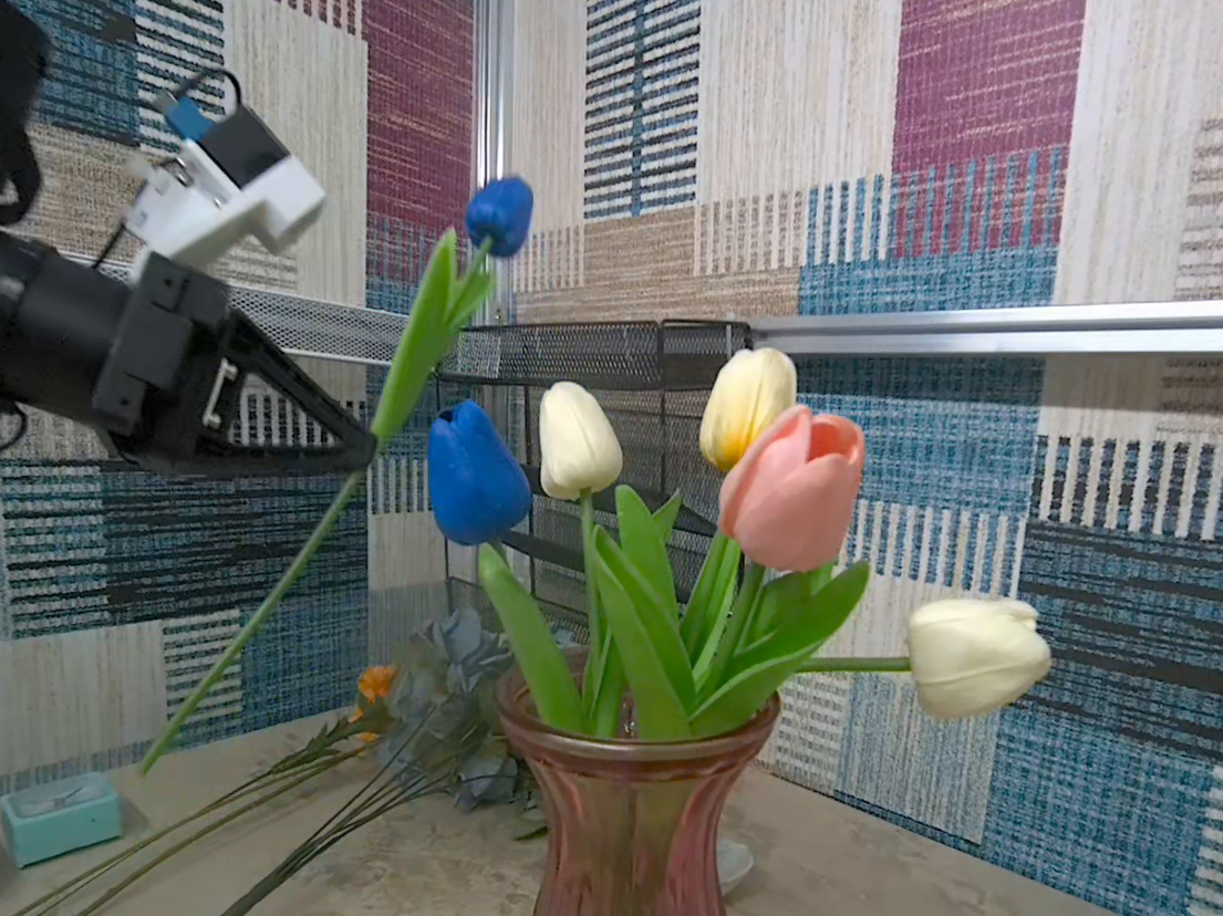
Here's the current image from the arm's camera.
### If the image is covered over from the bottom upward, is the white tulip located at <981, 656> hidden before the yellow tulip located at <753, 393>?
Yes.

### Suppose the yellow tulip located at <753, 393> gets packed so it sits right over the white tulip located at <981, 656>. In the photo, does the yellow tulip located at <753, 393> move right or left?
Right.

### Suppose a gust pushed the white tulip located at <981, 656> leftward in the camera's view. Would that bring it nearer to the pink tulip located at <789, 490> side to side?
Yes.

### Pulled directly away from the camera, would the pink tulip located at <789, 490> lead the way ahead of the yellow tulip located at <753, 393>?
No.

